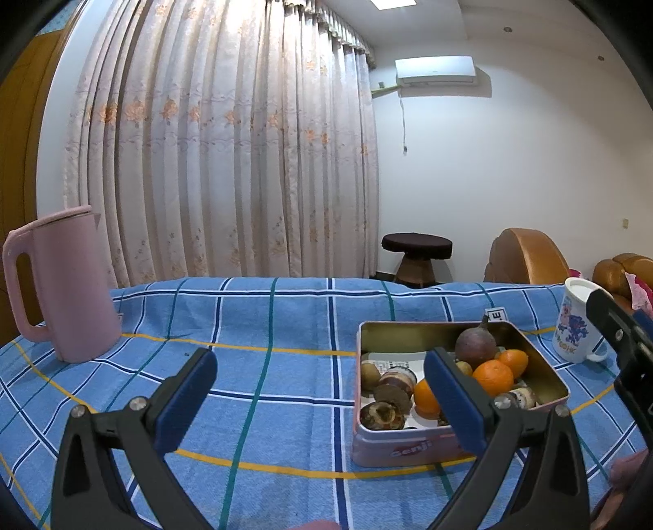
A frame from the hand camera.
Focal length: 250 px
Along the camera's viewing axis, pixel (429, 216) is 2.24 m out.
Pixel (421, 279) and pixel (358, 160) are 1.17 m apart.
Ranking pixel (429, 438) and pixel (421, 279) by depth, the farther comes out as pixel (421, 279).
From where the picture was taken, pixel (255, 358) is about 0.28 m away.
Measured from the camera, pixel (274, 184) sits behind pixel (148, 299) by 0.93 m.
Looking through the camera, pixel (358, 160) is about 2.01 m away.
